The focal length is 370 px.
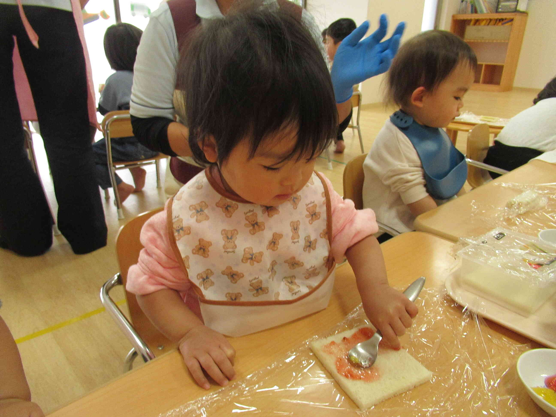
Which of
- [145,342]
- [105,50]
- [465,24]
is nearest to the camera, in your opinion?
[145,342]

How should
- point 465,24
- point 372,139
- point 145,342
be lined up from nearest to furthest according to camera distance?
point 145,342 < point 372,139 < point 465,24

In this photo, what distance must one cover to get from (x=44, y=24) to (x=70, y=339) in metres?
1.26

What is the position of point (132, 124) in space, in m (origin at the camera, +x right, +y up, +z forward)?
(-0.43, 0.25, 1.09)

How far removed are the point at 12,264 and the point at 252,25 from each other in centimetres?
198

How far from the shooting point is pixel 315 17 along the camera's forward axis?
2.27ft

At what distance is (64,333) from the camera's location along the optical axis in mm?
1457

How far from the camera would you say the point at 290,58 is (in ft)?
1.66

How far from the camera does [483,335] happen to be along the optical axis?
0.56 m

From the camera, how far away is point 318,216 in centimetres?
73

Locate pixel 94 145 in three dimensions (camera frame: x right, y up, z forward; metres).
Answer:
(-1.26, 0.44, 2.56)

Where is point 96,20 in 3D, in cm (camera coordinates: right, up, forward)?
(-212, 219, 434)

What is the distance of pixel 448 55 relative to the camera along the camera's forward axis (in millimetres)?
1125

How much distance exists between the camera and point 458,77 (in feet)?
3.77

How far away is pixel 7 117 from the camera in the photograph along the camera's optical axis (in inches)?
61.1

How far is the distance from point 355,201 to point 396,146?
0.80ft

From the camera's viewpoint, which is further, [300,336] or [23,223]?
[23,223]

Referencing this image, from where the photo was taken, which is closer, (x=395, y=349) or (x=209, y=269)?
(x=395, y=349)

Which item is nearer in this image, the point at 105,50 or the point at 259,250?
the point at 259,250

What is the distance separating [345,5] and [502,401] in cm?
601

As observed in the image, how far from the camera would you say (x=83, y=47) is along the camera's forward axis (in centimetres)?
165

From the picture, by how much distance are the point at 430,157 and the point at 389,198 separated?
7.5 inches
